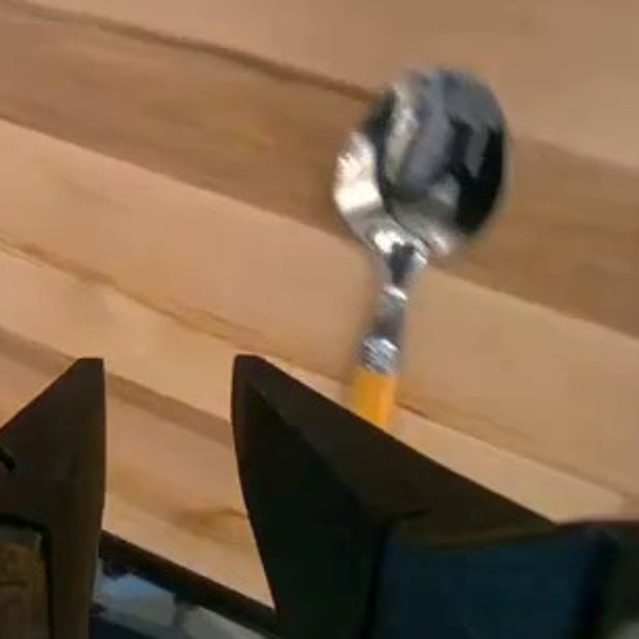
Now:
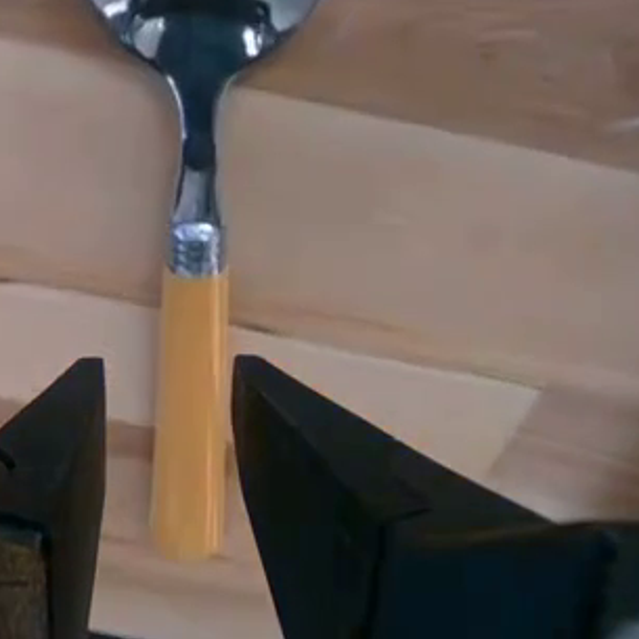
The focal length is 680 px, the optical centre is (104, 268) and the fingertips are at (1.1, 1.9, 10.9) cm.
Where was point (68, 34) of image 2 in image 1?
[322, 220]
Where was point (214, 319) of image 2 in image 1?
[383, 399]
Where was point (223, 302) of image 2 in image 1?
[391, 390]
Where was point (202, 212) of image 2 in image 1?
[386, 333]
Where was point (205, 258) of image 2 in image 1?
[383, 361]
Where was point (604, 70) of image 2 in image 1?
out of view
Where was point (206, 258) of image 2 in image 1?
[384, 362]
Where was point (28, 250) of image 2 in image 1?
[267, 334]
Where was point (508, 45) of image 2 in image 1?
[611, 270]
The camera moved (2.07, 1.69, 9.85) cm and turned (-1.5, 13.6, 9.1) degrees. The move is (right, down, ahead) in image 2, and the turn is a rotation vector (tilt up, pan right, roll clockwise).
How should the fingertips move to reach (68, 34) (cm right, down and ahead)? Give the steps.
Match in image 1: (322, 220)
Lens distortion: small
Corrected for the turn = (322, 220) rotated by (1.5, -13.6, -9.1) degrees = (143, 185)
Parallax in y = 185 - 34 = 151 px
Pixels from centre = 185 - 268 = -83 px
Depth = (focal length * move down - pixels from centre * move ahead) / parallax = (680 * 1.69 - (-83) * 9.85) / 151 = (1149.2 - (-817.55)) / 151 = 1966.75 / 151 = 13.0 cm
Right of the camera = (x - centre x) * depth / focal length = (68 - 104) * 13.0 / 680 = -0.7 cm
Down from the camera = (y - centre y) * depth / focal length = (34 - 268) * 13.0 / 680 = -4.5 cm
From the fingertips = (right, down, depth) - fingertips = (-0.7, -4.5, 13.0) - (1.1, 1.9, 10.9) = (-1.8, -6.4, 2.1) cm
Between the fingers? no
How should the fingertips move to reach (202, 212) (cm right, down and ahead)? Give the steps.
Match in image 1: (386, 333)
Lens distortion: small
Corrected for the turn = (386, 333) rotated by (1.5, -13.6, -9.1) degrees = (216, 281)
Parallax in y = 281 - 212 = 69 px
Pixels from centre = 281 - 268 = 13 px
Depth = (focal length * move down - pixels from centre * move ahead) / parallax = (680 * 1.69 - 13 * 9.85) / 69 = (1149.2 - 128.05) / 69 = 1021.15 / 69 = 14.8 cm
Right of the camera = (x - centre x) * depth / focal length = (202 - 104) * 14.8 / 680 = 2.1 cm
Down from the camera = (y - centre y) * depth / focal length = (212 - 268) * 14.8 / 680 = -1.2 cm
From the fingertips = (right, down, depth) - fingertips = (2.1, -1.2, 14.8) - (1.1, 1.9, 10.9) = (1.0, -3.1, 3.9) cm
Between the fingers? no
